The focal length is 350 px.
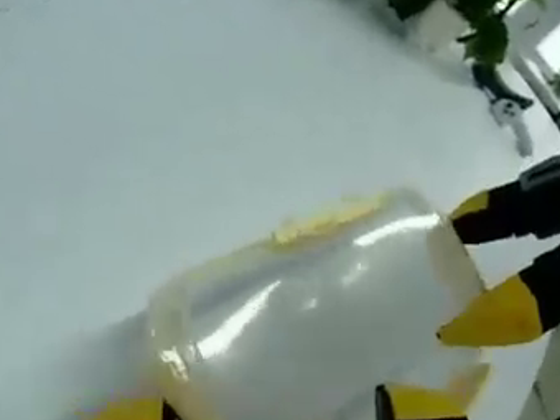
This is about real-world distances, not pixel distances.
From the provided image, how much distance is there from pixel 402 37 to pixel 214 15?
39.4 centimetres

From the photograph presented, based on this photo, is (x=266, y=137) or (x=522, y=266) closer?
(x=266, y=137)

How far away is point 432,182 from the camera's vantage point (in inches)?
13.77

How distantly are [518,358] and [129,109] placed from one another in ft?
1.435

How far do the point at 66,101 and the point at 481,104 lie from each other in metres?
0.708

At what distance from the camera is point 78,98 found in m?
0.203

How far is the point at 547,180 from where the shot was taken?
15.7 centimetres

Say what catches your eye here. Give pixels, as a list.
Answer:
- clear container (308, 330)
- yellow latches (326, 221)

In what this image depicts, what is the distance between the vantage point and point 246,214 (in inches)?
8.72

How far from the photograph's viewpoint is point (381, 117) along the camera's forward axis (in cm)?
36.2

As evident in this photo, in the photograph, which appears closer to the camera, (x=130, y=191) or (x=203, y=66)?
(x=130, y=191)

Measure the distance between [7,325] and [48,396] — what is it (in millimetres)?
40

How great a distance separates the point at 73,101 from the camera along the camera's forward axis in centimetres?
20.0

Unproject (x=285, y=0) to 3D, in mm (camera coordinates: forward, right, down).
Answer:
(411, 8, -283)

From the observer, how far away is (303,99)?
30.9 centimetres

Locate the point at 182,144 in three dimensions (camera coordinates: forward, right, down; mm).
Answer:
(225, -65, -44)

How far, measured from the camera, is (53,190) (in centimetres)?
16.9

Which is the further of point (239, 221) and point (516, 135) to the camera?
point (516, 135)
